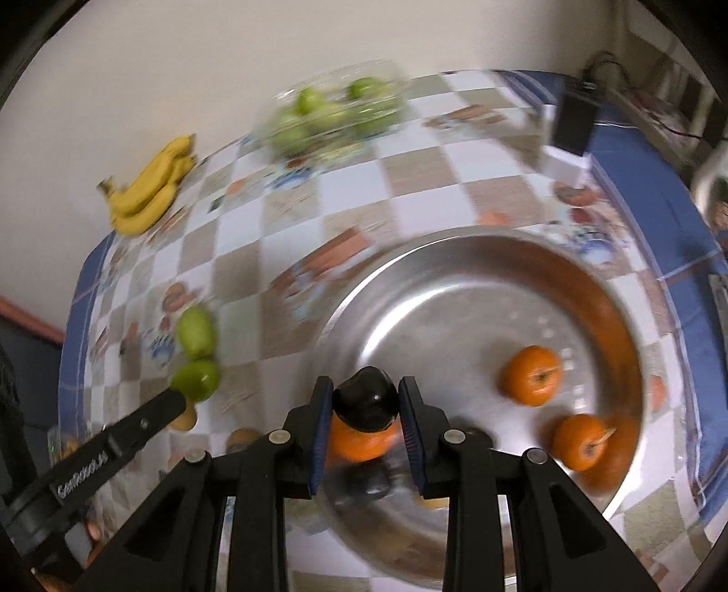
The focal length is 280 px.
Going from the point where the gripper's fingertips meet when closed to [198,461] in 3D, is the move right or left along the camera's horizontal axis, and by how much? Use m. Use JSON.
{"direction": "left", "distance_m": 0.050}

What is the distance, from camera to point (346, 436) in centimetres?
14.9

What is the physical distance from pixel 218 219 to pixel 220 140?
208 mm

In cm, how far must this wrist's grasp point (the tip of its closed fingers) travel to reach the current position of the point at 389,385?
1.6

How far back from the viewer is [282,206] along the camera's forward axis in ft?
0.890

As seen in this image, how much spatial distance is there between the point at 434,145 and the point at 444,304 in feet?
0.589

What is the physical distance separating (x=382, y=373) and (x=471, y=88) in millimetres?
398

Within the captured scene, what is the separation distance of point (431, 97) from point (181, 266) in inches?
15.46

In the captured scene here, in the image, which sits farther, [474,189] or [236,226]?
[236,226]

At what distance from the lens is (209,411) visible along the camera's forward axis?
217mm

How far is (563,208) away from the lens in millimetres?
190

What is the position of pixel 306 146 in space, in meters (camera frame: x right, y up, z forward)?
(-0.066, 0.198, 0.284)

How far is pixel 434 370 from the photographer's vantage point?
0.593 feet

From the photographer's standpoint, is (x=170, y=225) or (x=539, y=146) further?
(x=170, y=225)

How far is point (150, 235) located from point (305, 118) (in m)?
0.325

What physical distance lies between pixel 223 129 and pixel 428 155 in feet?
1.164

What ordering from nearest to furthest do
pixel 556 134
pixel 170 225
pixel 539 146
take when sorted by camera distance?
1. pixel 556 134
2. pixel 539 146
3. pixel 170 225

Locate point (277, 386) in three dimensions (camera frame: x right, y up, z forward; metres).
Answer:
(-0.067, -0.058, 0.208)

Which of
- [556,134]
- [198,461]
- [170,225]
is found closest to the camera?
[198,461]

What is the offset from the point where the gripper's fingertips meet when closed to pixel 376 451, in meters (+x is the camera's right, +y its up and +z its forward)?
(0.007, -0.043, 0.019)

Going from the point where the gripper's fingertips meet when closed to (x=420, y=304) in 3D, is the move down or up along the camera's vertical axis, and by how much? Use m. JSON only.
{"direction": "up", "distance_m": 0.043}

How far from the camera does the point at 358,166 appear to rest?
0.863 feet

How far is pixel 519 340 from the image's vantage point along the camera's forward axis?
170 millimetres

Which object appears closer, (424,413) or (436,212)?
(424,413)

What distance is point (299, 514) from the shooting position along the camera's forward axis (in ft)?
0.550

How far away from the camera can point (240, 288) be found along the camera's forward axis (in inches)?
9.88

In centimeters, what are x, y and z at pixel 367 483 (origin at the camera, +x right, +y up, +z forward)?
(0.3, -10.4, 14.9)
